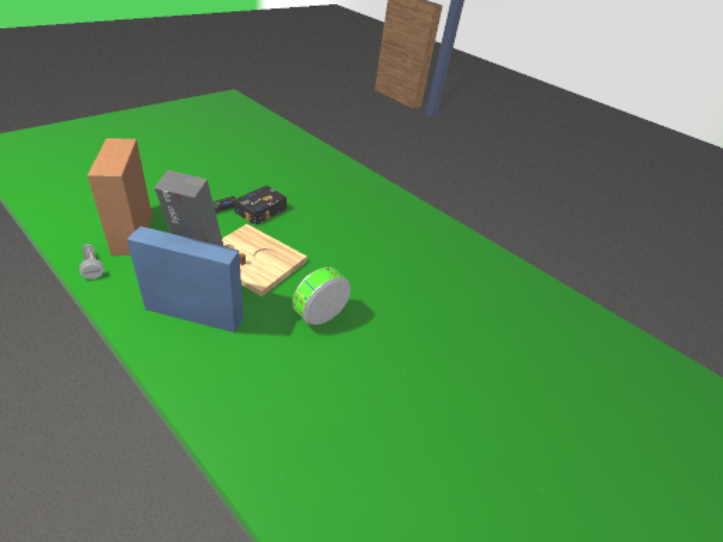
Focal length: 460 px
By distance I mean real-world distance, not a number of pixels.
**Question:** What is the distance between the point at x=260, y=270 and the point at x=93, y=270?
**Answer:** 0.243 m

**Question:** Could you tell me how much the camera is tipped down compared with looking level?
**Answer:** 41 degrees

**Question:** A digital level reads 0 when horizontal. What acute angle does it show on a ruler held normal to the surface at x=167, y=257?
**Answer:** 1 degree

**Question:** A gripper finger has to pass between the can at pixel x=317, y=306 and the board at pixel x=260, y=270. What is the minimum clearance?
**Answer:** 0.069 m

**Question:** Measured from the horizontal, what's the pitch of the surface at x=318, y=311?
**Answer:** 90 degrees

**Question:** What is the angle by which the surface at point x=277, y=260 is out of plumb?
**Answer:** 84 degrees

